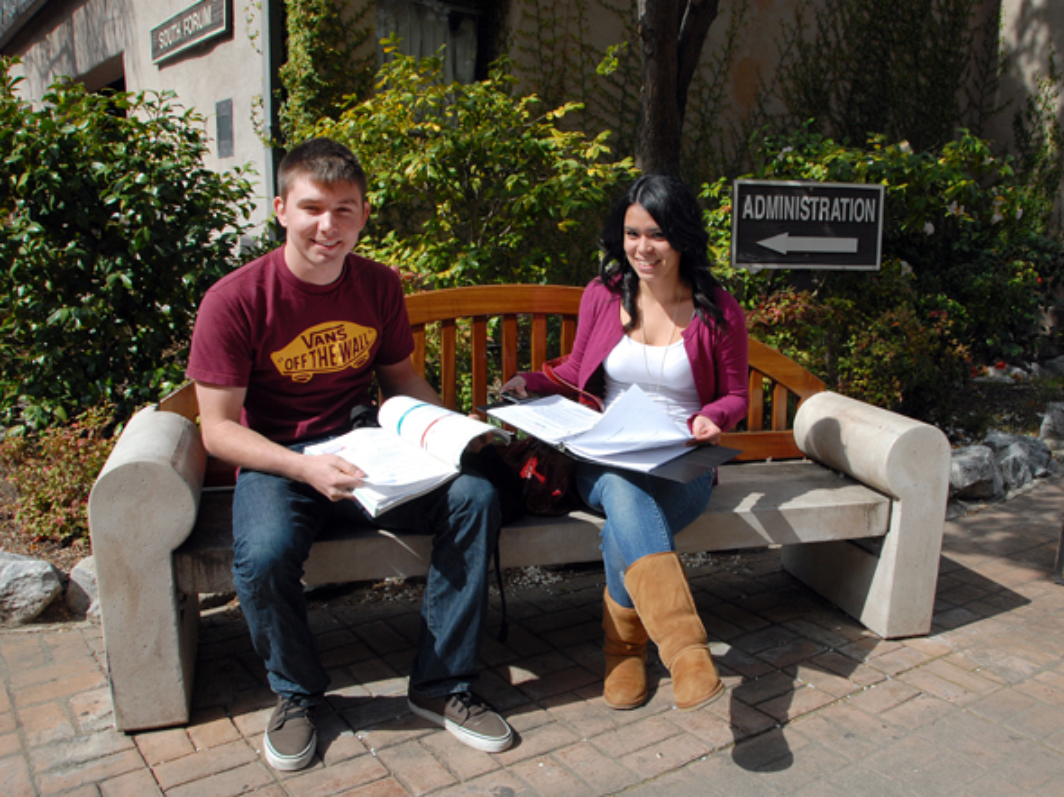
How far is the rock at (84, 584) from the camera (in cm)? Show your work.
Endpoints: (86, 557), (93, 621)
Physical span ≈ 25.1 cm
Span in the image = √((93 - 86)² + (621 - 557)²) = 64 px
Focal length ≈ 860 px
Depth = focal length · physical span / span in the image = 860 · 25.1 / 64 = 337.3 cm
